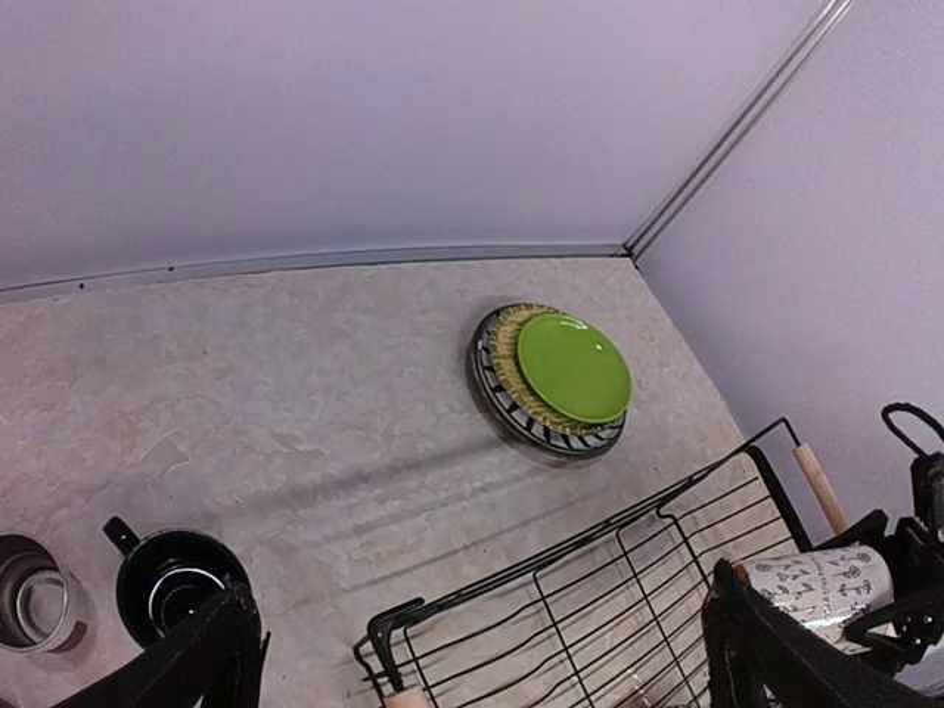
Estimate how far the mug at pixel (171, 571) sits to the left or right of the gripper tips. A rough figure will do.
left by 21 centimetres

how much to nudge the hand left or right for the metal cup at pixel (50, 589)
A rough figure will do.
left by 32 centimetres

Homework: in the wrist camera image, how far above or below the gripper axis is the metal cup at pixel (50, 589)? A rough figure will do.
down by 19 centimetres

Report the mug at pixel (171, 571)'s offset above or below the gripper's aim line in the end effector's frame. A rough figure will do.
down by 18 centimetres

